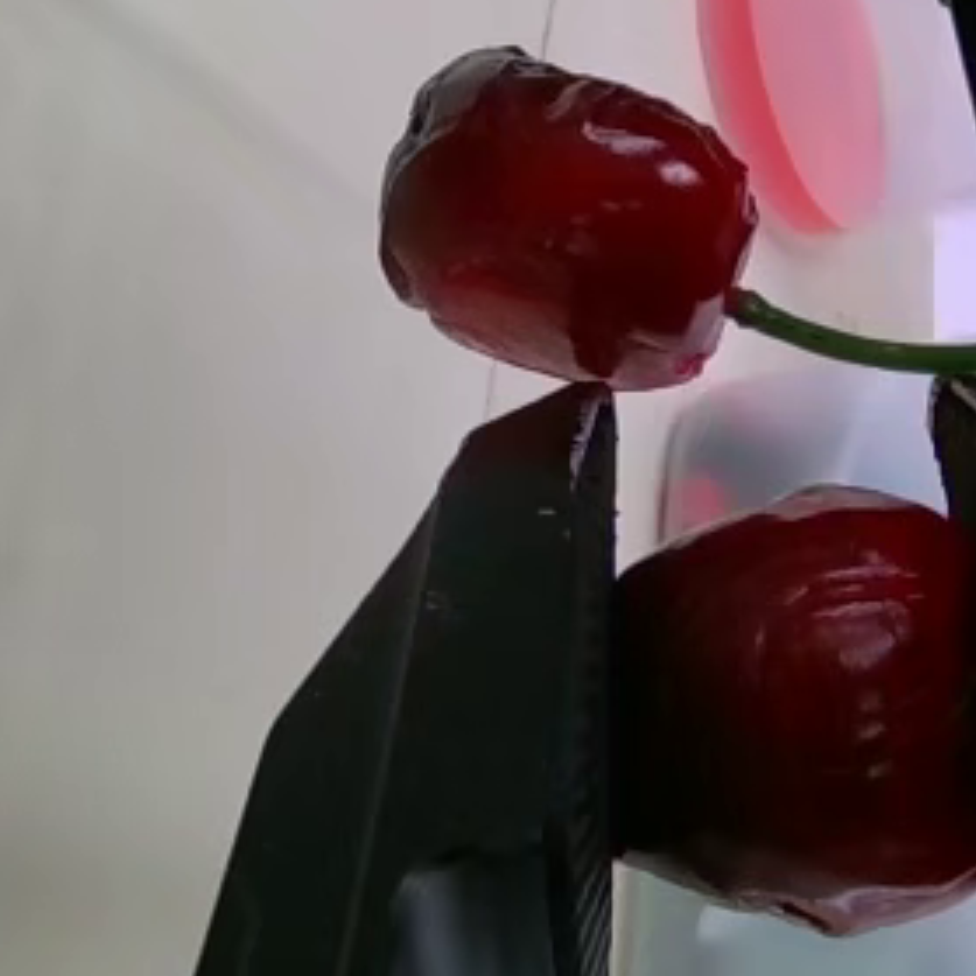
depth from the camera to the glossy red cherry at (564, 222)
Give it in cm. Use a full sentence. The distance between the lens and the glossy red cherry at (564, 222) is 9.6 cm.
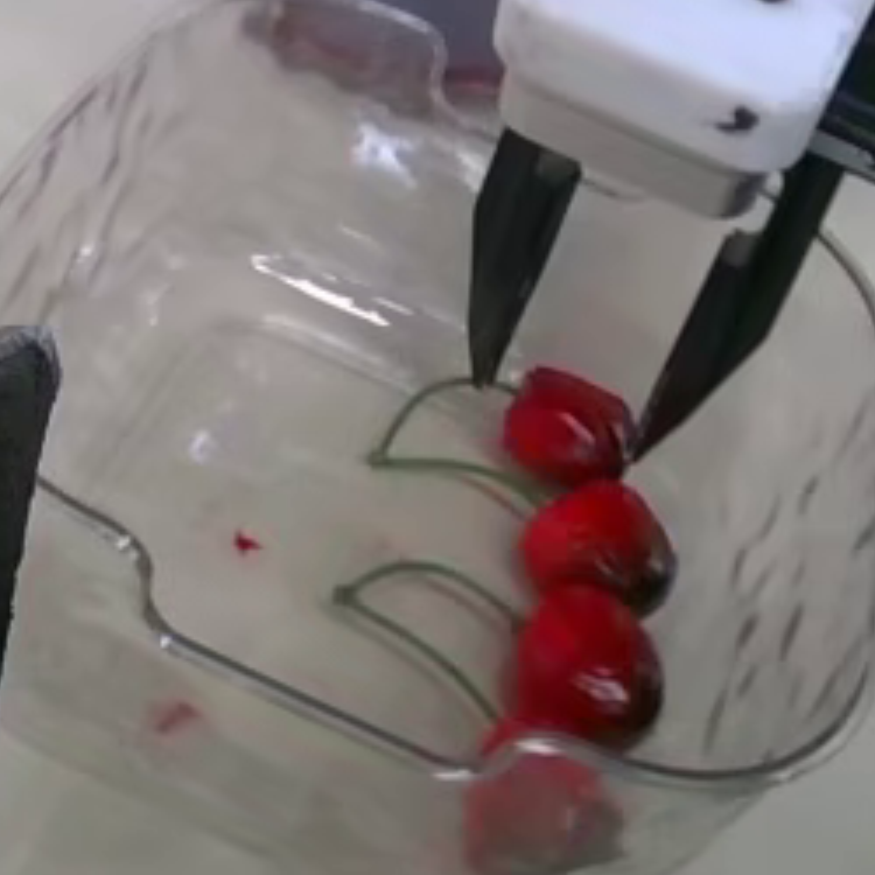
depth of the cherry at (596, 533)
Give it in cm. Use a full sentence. The distance between the lens and the cherry at (596, 533) is 27.0 cm.
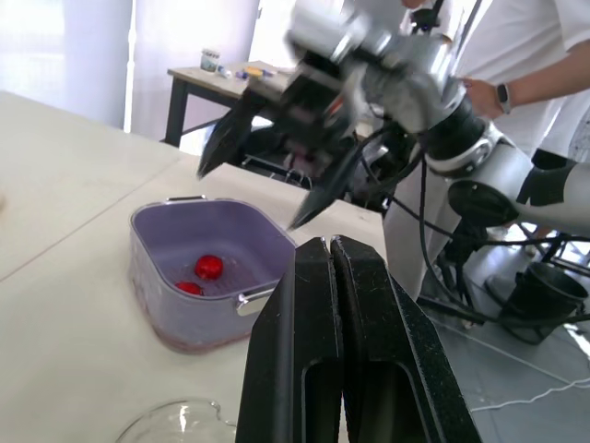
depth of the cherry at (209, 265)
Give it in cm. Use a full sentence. The distance between the lens and the cherry at (209, 265) is 38.0 cm.
